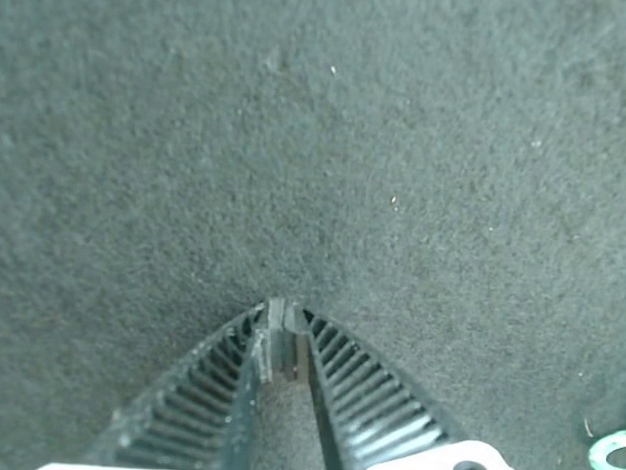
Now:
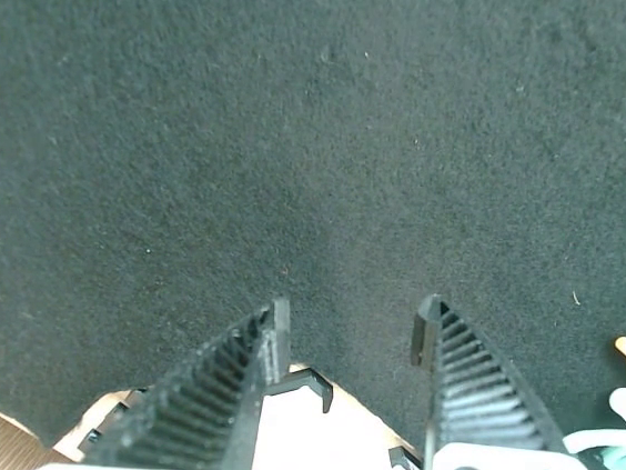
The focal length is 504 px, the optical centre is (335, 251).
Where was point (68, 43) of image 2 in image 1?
out of view
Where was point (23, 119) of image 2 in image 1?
out of view
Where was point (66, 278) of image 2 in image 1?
out of view
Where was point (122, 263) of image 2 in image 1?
out of view
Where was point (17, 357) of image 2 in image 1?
out of view
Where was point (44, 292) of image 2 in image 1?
out of view
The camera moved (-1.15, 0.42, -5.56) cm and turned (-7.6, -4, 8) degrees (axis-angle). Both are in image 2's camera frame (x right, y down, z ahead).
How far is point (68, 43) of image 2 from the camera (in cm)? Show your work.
In image 1: out of view, so can't triangulate
Depth by eye ≈ 20.0 cm
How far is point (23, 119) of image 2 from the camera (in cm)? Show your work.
In image 1: out of view, so can't triangulate
Depth by eye ≈ 20.8 cm
